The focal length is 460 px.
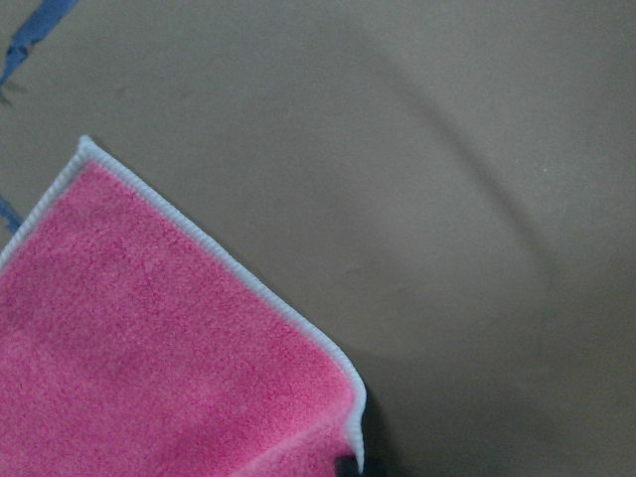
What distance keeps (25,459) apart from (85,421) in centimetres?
4.2

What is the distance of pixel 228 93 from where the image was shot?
0.642 ft

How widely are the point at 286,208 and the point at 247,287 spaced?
40 mm

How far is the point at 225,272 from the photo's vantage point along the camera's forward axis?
208 mm

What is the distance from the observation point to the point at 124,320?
0.22 metres

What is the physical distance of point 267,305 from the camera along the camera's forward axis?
0.688 feet

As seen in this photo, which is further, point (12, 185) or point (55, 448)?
point (55, 448)

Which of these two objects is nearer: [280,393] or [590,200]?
[590,200]

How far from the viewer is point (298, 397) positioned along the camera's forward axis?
8.56 inches

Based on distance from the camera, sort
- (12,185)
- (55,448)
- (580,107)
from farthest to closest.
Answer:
1. (55,448)
2. (12,185)
3. (580,107)

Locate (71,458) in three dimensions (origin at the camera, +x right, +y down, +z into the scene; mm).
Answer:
(-126, 112, 232)

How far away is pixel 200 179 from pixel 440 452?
0.561ft

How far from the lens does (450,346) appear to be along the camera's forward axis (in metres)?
0.21

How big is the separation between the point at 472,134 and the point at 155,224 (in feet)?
0.47

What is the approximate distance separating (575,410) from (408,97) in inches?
6.37

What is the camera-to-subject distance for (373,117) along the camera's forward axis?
7.62 inches

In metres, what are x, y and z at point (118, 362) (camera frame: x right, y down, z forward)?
(-0.096, 0.060, 0.220)

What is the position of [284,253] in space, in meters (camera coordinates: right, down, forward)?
(-0.016, 0.008, 0.207)

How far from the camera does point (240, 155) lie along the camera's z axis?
200 mm

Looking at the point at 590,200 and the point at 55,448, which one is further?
the point at 55,448

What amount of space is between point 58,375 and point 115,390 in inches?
1.16

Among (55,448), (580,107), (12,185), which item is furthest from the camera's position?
(55,448)

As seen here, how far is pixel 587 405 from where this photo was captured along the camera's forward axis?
0.692 ft
